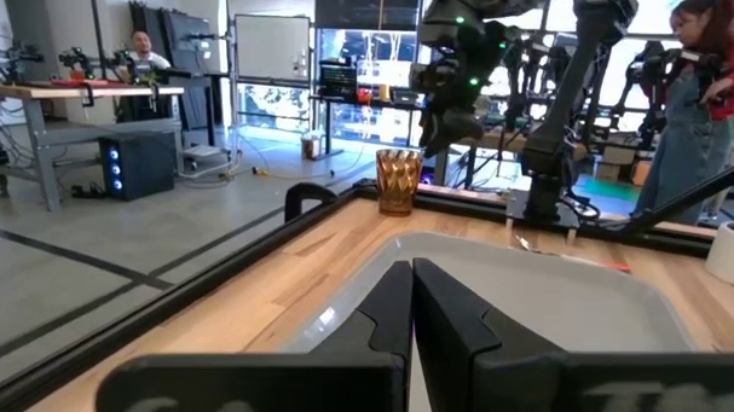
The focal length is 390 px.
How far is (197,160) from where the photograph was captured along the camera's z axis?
4.084m

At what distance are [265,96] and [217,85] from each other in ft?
1.705

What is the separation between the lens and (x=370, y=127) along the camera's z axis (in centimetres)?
440.1

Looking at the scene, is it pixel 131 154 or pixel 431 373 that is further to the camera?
pixel 131 154

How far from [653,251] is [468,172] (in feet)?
6.829

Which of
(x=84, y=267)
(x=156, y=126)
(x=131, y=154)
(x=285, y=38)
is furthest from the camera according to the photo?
(x=285, y=38)

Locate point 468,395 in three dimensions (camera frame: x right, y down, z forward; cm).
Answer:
(1.6, 3.0, 6.1)

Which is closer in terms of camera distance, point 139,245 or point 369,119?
point 139,245

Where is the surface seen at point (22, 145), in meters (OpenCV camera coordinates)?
(-2.819, -0.494, 3.222)

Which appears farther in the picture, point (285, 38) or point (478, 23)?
point (285, 38)

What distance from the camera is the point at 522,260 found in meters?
0.549

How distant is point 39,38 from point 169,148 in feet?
6.018

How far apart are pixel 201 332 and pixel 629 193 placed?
3312mm

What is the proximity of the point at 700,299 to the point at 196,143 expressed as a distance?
4417 millimetres

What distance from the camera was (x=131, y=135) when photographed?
10.522 feet

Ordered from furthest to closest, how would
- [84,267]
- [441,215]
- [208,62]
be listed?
[208,62] > [84,267] > [441,215]

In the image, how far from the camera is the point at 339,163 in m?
4.378

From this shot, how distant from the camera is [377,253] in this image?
20.97 inches

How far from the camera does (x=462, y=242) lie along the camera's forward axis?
0.581 m

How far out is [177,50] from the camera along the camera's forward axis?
13.309ft

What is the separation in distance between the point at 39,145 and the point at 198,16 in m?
2.287

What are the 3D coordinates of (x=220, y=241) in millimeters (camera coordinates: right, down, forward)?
(-969, 233, 2606)

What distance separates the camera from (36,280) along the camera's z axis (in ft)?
6.688
